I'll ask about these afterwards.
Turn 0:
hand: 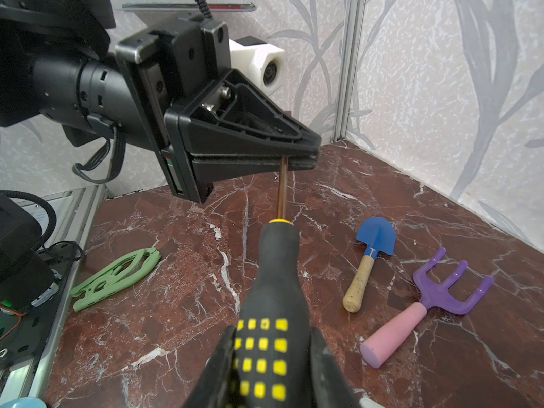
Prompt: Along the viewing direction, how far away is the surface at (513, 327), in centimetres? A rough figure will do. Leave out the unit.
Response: 29

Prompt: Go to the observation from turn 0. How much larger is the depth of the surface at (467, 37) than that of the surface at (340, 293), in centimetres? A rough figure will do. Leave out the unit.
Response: 9

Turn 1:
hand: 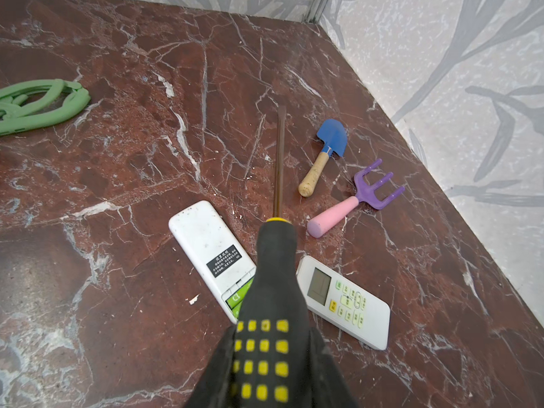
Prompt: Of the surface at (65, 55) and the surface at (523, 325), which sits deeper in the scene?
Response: surface at (523, 325)

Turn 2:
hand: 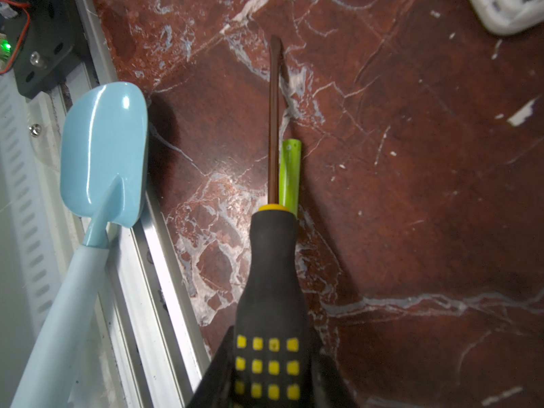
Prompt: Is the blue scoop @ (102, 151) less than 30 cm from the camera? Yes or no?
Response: yes

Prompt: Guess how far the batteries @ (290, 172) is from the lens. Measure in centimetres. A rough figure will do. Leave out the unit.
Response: 11

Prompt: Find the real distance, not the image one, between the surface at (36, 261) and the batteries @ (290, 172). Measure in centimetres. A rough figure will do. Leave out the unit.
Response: 21

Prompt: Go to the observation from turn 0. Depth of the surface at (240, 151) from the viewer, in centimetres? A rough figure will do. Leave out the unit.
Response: 14

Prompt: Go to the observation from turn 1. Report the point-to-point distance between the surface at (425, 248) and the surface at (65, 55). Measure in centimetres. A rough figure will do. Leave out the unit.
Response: 62

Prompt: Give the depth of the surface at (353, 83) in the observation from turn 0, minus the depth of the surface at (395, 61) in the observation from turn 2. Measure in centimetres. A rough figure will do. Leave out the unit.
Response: 59

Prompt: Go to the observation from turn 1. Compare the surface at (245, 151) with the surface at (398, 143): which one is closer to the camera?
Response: surface at (245, 151)

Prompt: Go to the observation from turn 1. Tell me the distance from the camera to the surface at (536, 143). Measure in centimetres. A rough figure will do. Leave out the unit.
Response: 40

